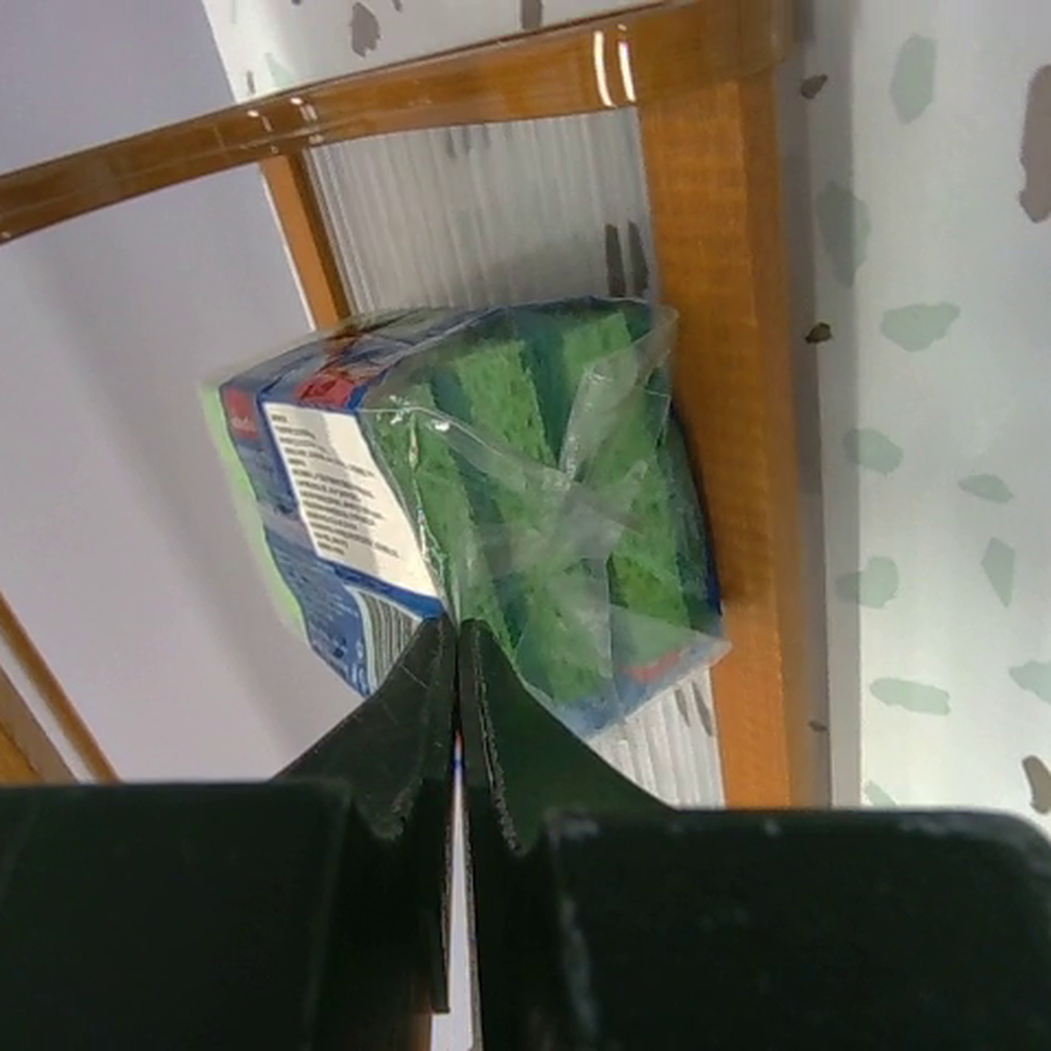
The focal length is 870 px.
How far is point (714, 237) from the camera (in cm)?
14.0
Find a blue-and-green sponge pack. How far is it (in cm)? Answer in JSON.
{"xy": [480, 465], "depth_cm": 13.6}
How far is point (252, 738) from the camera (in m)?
0.482
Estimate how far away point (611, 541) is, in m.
0.149
